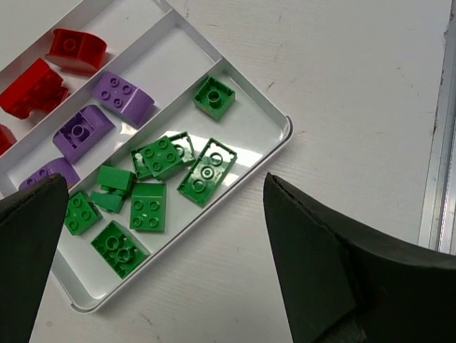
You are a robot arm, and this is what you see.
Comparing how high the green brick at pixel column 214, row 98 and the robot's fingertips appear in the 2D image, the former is higher.
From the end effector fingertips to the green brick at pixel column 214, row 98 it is 250 mm.
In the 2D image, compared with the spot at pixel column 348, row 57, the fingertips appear lower.
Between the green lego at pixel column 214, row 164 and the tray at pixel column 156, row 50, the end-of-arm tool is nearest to the green lego.
